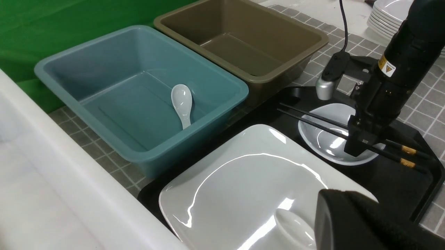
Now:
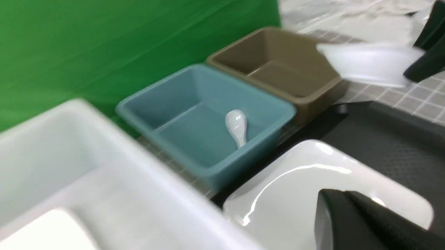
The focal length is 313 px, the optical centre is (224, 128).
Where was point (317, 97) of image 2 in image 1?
[273, 78]
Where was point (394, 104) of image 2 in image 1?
[348, 92]
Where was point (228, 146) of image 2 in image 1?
[170, 126]
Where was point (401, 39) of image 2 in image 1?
[358, 25]
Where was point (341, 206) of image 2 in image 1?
on the gripper
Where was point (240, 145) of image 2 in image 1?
[185, 125]
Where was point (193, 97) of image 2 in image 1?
[135, 64]
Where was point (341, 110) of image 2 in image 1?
[295, 94]
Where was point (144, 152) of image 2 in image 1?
[60, 129]
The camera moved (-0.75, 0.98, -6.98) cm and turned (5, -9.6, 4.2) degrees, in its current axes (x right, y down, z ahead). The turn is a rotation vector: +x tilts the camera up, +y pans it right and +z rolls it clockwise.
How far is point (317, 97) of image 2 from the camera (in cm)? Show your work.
Same point in image 1: (273, 78)
Lens distortion: small
With the camera's turn undone = (273, 78) rotated by (-5, 9.6, -4.2) degrees = (325, 99)
Shift in x = 325 - 317 = 8 px, too small to triangulate
Depth by eye ~ 58.7 cm
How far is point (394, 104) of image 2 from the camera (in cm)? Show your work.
Same point in image 1: (348, 92)
Lens distortion: small
With the camera's turn undone = (348, 92) rotated by (-5, 9.6, -4.2) degrees = (410, 106)
Shift in x = 410 - 394 = 16 px
Pixels from centre = 410 - 224 = 186 px
Depth = (focal length * move right - pixels from centre * move ahead) / shift = (313 * (-0.75) - 186 * (-6.98)) / 16 = (-234.75 - (-1298.28)) / 16 = 1063.53 / 16 = 66.5 cm
